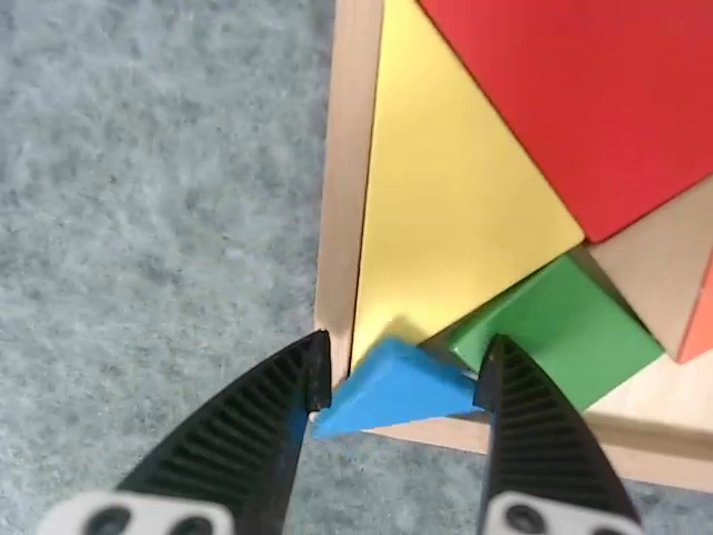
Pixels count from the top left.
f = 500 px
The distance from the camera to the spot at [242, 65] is 117 mm.
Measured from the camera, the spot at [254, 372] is 108 mm away.
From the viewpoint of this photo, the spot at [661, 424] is 135 mm away.
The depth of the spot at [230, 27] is 114 mm.
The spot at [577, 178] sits 106 mm from the camera.
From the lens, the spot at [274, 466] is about 87 mm away.
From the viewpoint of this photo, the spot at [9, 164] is 136 mm away.
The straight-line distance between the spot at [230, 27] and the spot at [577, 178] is 84 mm.
